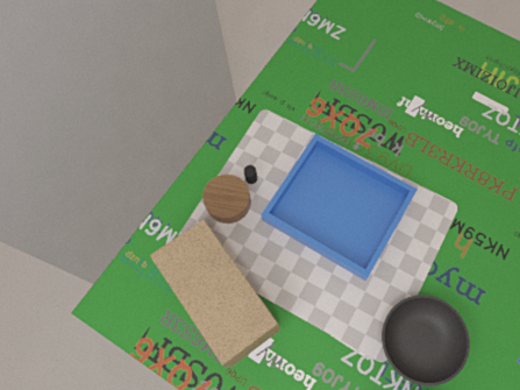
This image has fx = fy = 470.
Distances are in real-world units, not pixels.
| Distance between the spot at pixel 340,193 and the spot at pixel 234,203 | 13 centimetres |
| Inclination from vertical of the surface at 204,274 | 90° |
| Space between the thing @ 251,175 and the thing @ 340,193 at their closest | 3 centimetres |
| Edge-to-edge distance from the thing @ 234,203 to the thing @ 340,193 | 2 centimetres |
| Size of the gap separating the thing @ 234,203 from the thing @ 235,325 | 2 centimetres |
